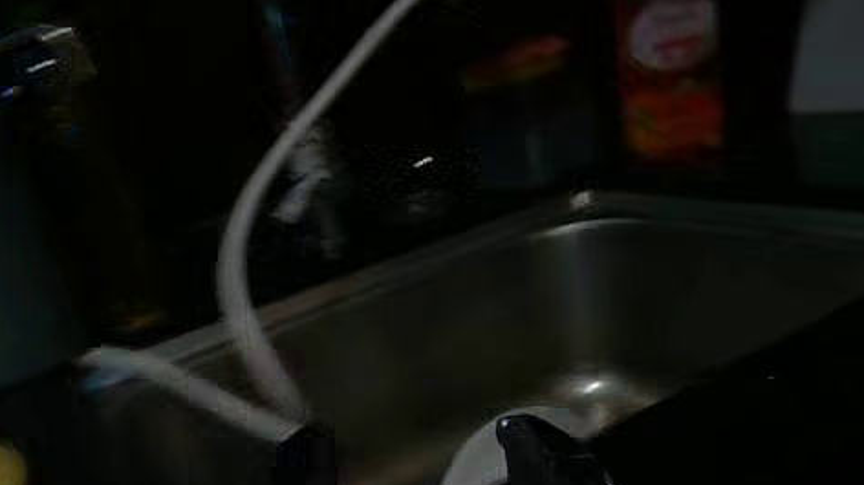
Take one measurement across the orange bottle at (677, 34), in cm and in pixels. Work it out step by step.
Actual size ≈ 8.7 cm
Endpoints: (617, 38), (716, 32)
Size in pixels = sqrt((716 - 617)^2 + (38 - 32)^2) = 99 px
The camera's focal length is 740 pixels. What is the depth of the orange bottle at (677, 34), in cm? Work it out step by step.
Depth = focal length * actual size / size in pixels = 740 * 8.7 / 99 = 65.0 cm
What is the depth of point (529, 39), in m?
0.72
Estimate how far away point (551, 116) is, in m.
0.74
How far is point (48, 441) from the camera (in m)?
0.45
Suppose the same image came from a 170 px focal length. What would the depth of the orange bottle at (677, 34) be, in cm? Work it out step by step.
Depth = focal length * actual size / size in pixels = 170 * 8.7 / 99 = 14.9 cm
